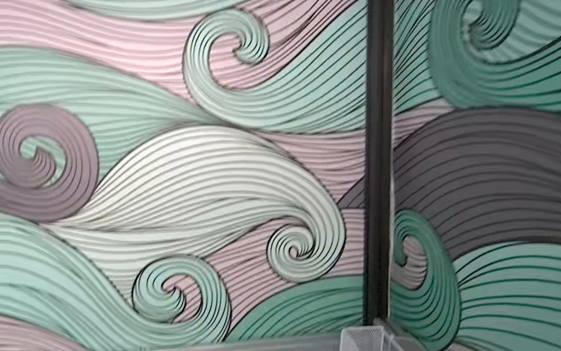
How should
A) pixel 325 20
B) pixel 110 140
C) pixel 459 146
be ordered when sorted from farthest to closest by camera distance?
pixel 325 20 → pixel 110 140 → pixel 459 146

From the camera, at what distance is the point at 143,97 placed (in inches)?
23.19

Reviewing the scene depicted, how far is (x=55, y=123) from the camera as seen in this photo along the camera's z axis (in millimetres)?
558

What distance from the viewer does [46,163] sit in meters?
0.56

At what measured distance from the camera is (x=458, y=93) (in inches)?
20.87

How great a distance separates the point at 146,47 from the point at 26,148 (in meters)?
0.23

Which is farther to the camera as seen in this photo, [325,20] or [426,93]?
[325,20]

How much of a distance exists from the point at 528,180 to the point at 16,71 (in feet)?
2.08

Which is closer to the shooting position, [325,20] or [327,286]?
[325,20]

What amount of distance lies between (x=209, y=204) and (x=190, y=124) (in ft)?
0.40

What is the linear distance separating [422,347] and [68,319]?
20.79 inches

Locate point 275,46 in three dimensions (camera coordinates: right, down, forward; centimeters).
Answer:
(-1.2, -18.1, 63.0)

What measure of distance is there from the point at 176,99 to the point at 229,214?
0.19 metres

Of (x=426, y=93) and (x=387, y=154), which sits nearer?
(x=426, y=93)

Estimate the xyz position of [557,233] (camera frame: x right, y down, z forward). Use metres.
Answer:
(0.241, 0.048, 0.433)

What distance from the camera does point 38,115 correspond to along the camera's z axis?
1.802 feet

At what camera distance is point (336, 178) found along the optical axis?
69.1cm

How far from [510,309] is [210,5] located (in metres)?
0.51

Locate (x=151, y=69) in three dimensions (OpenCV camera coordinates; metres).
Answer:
(-0.193, -0.147, 0.586)

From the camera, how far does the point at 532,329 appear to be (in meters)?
0.46

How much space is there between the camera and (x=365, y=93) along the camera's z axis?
67.9cm

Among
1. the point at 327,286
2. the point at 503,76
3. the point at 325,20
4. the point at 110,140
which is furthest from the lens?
the point at 327,286

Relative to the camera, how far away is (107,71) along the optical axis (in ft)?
1.86
